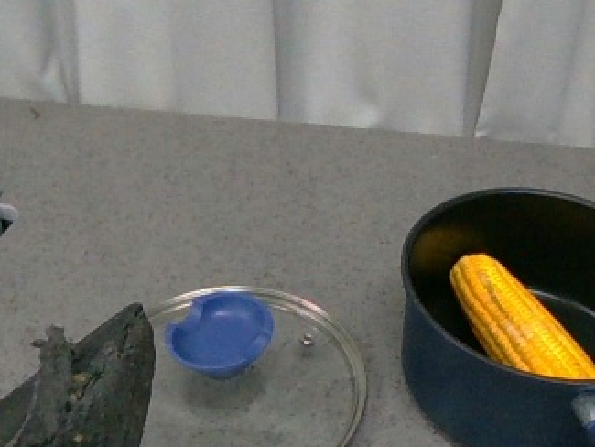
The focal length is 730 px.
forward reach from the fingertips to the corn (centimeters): 25.9
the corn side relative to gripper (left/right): right
